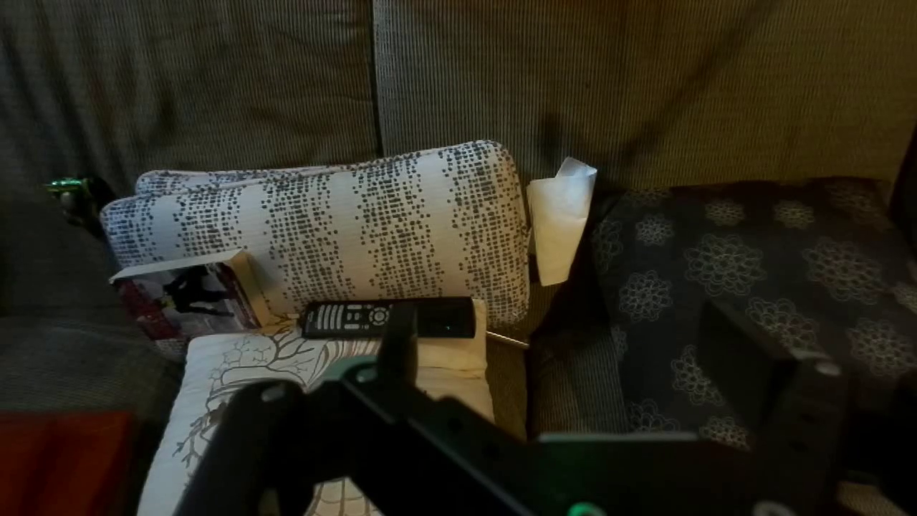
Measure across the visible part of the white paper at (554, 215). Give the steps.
Physical span ~ 19.7 cm
Edges: (541, 284), (566, 158)
Span in the image = sqrt((566 - 541)**2 + (284 - 158)**2) = 128 px
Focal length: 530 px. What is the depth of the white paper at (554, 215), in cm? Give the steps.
Distance = focal length * physical span / span in the image = 530 * 19.7 / 128 = 81.6 cm
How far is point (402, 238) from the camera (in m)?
0.68
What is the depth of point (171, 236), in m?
0.69
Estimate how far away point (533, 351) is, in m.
0.88
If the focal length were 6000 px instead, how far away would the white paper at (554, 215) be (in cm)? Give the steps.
Distance = focal length * physical span / span in the image = 6000 * 19.7 / 128 = 923.4 cm
